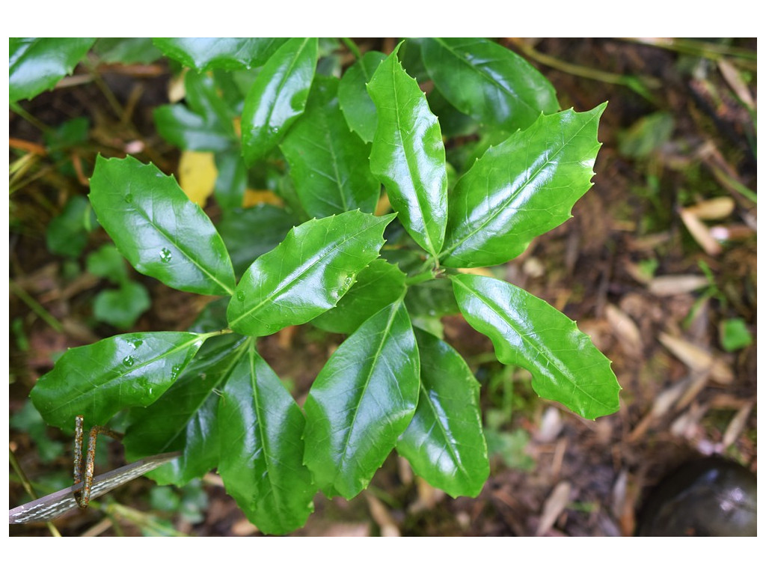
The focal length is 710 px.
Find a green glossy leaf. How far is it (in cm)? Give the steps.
Position in the image: (410, 153)
Opposite edges: (388, 57), (434, 254)
Size in the image = √((434 - 388)² + (254 - 57)²) = 202 px
Actual size ≈ 8.2 cm
Depth = focal length × actual size / size in the image = 710 × 8.2 / 202 = 28.8 cm
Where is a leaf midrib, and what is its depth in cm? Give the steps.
Position in the image: (408, 160)
Opposite edges: (393, 64), (429, 252)
Size in the image = √((429 - 393)² + (252 - 64)²) = 191 px
Actual size ≈ 7.8 cm
Depth = focal length × actual size / size in the image = 710 × 7.8 / 191 = 29.0 cm
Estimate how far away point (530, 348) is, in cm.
28.4
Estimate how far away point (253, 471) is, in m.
0.31
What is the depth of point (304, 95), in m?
0.32
